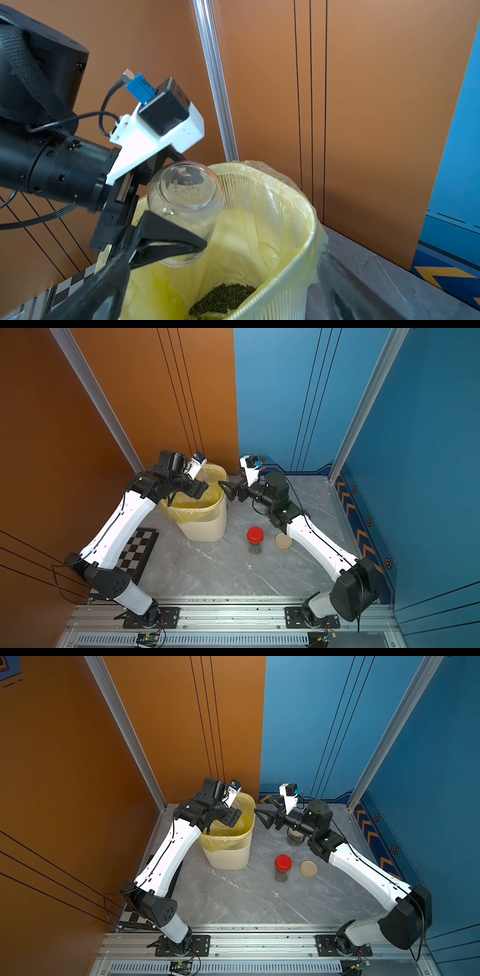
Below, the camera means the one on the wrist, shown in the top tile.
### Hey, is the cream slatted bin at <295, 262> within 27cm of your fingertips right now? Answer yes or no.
Yes

